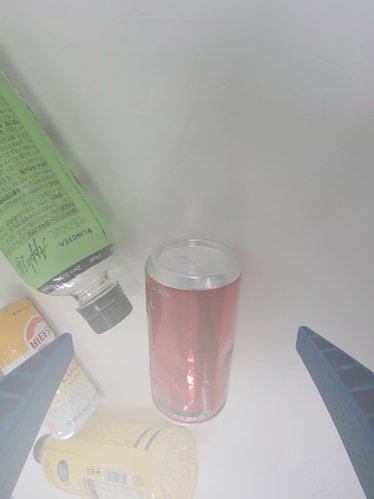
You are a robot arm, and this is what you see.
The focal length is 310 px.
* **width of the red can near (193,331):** 1.9 in
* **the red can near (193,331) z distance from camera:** 6.0 in
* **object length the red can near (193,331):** 4.3 in
